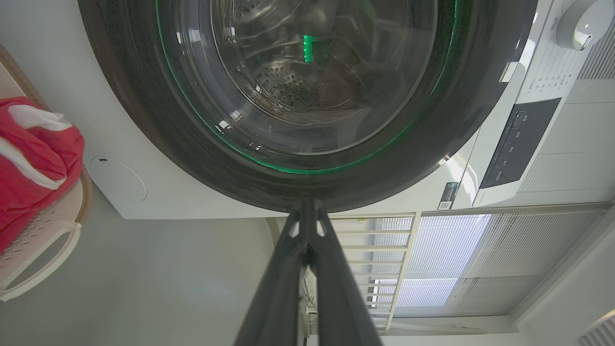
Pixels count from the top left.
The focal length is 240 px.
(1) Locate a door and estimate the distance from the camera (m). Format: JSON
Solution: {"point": [307, 182], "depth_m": 0.369}
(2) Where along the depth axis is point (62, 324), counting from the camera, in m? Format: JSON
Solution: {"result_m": 0.387}
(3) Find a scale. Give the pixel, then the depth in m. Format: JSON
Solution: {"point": null, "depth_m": null}
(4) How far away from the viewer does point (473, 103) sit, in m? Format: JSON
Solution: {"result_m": 0.273}
